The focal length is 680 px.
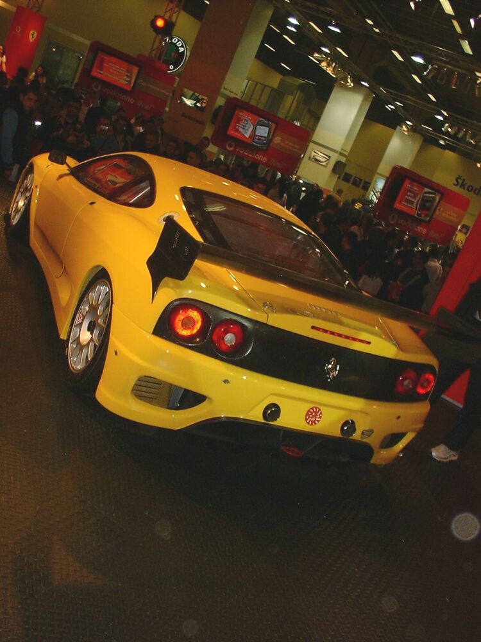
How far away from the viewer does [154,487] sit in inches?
123

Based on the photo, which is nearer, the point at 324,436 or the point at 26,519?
the point at 26,519

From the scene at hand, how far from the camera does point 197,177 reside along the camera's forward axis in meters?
4.29

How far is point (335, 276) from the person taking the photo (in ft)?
13.5

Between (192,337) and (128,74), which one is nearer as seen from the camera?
(192,337)

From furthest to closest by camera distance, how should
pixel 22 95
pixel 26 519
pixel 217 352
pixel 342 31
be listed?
pixel 342 31, pixel 22 95, pixel 217 352, pixel 26 519

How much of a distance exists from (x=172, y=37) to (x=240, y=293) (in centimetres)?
1655

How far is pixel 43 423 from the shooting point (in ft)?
10.7

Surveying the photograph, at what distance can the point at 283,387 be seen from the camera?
307 cm

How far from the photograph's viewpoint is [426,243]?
93.1 feet

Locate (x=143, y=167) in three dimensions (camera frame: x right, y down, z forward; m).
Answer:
(-0.61, -0.97, 4.30)

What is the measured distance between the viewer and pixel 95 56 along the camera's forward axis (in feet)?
42.5

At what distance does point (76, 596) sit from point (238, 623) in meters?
0.60

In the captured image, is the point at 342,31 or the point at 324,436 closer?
the point at 324,436

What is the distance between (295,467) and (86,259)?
5.54 feet

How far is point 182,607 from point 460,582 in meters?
1.65

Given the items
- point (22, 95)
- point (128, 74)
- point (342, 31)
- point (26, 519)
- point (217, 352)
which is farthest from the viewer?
point (342, 31)

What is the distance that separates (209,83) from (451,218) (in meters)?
7.49

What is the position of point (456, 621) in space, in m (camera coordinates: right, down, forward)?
(0.97, 1.34, 3.02)

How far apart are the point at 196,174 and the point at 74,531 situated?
2.52m

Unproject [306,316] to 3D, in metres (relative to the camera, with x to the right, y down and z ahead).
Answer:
(0.30, -0.02, 3.08)

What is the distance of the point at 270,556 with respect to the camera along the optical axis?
9.65ft

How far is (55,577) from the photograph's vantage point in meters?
2.29
